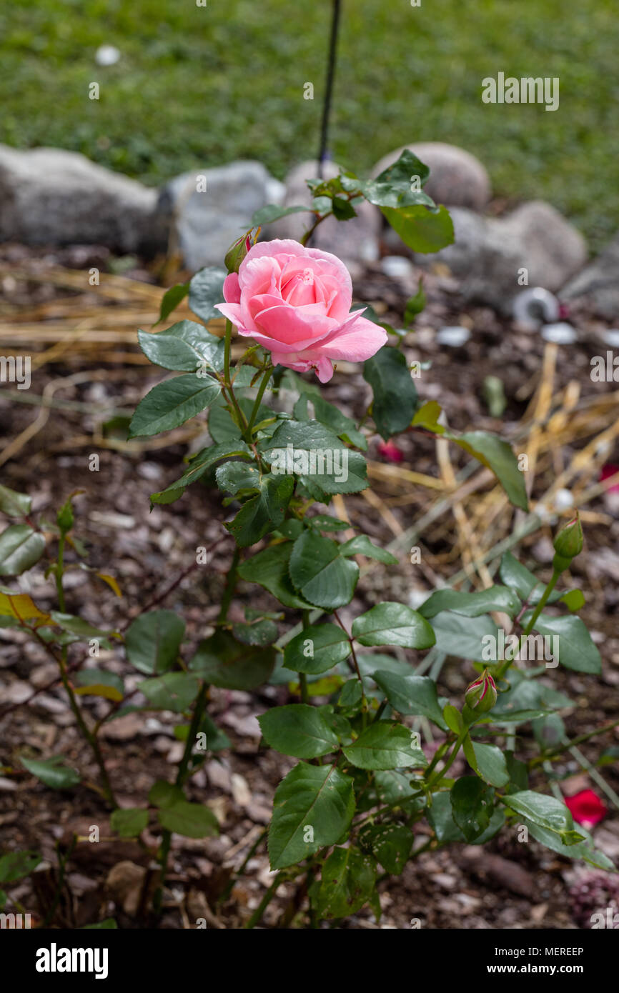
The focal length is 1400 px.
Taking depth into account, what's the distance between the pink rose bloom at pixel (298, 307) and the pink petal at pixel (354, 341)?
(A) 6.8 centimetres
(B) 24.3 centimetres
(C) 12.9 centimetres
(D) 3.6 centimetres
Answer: (D)
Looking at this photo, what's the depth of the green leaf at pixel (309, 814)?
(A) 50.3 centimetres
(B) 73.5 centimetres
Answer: (B)
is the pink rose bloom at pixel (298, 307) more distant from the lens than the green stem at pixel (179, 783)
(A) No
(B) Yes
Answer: (A)
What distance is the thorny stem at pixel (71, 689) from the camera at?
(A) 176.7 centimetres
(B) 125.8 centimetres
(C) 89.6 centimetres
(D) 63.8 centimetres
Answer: (C)
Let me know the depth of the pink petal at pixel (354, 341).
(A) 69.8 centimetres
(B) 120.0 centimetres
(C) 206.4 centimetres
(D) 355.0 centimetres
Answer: (A)
